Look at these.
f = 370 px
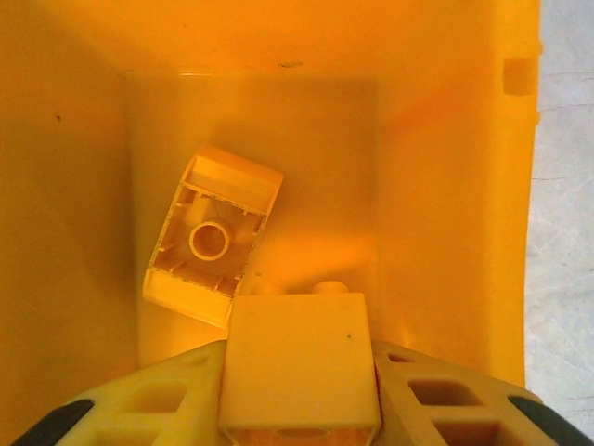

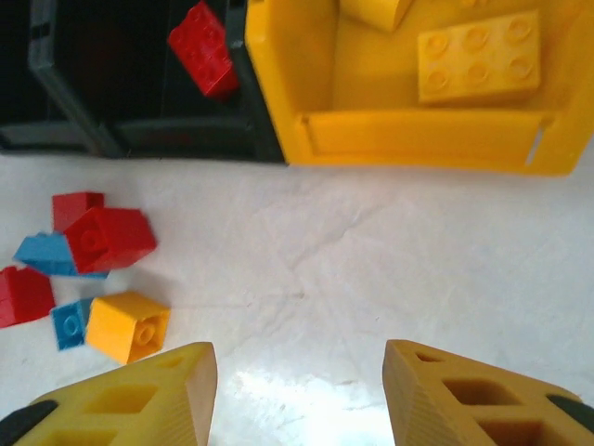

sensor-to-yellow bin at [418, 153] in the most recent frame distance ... 15.7 cm
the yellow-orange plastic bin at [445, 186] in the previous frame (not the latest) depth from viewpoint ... 9.7 cm
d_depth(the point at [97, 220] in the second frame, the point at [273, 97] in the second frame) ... 6.5 cm
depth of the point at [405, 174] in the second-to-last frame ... 12.3 cm
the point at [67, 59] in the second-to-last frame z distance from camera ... 10.3 cm
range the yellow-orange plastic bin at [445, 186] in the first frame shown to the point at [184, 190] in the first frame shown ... 8.2 cm
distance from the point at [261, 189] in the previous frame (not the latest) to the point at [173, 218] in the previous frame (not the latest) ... 3.1 cm
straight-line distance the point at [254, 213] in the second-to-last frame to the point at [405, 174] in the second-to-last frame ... 5.2 cm
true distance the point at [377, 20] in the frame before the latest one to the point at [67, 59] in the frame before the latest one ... 9.0 cm
